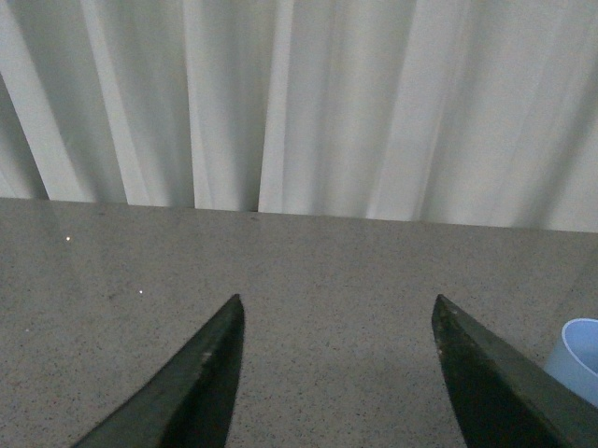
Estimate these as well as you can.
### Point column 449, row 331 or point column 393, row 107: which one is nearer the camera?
Point column 449, row 331.

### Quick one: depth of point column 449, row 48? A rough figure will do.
20 in.

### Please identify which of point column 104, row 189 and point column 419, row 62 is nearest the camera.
Point column 419, row 62.

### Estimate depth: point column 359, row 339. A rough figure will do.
17 in.

